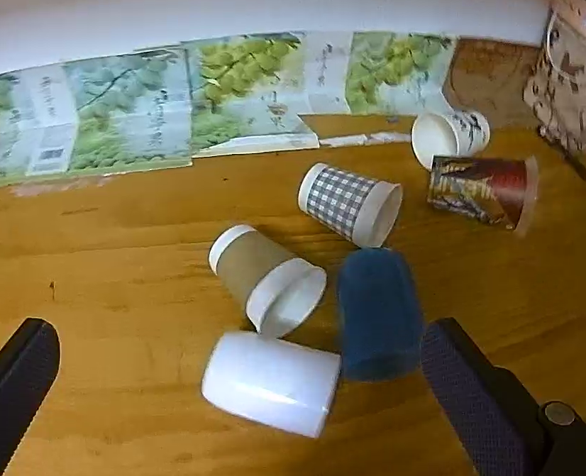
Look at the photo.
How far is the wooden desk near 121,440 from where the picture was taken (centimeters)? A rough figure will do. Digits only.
30
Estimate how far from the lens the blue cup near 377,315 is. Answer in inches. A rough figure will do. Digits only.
13
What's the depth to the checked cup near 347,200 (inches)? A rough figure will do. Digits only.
15
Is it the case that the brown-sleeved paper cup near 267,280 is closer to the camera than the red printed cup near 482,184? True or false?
true
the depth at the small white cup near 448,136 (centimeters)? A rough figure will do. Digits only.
46
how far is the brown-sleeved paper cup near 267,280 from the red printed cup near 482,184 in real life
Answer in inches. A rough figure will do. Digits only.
9
